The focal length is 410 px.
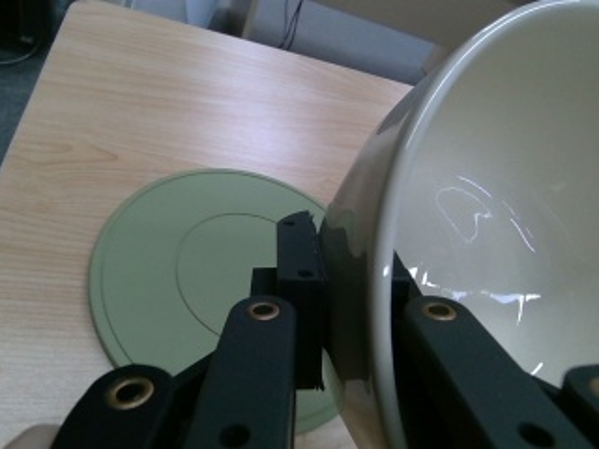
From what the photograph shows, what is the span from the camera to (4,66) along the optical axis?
111.4 centimetres

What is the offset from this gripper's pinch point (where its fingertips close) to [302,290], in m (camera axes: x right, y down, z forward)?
(-0.006, 0.005, -0.034)

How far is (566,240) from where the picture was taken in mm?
163

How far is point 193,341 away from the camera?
184 mm

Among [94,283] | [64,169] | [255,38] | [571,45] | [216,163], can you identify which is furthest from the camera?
[255,38]

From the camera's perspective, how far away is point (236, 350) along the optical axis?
0.203 feet

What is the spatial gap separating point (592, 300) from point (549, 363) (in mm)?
31

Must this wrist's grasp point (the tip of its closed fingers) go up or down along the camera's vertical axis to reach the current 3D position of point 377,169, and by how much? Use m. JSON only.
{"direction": "up", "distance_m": 0.018}

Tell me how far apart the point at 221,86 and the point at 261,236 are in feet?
0.51

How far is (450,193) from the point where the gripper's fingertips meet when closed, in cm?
6.7

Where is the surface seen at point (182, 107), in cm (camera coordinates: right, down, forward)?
(-8.6, -8.5, 29.5)

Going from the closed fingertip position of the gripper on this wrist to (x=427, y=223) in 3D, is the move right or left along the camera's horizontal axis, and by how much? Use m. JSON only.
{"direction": "right", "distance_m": 0.040}

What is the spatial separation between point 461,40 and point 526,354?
1823 millimetres

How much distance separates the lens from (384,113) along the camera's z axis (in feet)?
1.32

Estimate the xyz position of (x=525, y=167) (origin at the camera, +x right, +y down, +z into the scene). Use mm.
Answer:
(86, -22, 156)

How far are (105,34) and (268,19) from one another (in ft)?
4.47

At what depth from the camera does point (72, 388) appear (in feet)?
0.52

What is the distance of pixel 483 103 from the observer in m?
0.13

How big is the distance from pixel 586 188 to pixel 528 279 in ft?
0.13

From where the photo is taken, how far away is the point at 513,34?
98 millimetres

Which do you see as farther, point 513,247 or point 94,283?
point 94,283

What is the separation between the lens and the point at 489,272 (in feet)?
0.53

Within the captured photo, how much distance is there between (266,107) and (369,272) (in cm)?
28.5

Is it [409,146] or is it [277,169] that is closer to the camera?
[409,146]

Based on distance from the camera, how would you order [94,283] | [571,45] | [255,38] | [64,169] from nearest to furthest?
1. [571,45]
2. [94,283]
3. [64,169]
4. [255,38]

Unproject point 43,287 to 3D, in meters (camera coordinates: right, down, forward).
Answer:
(-0.114, 0.028, 0.178)

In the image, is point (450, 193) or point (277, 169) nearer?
point (450, 193)
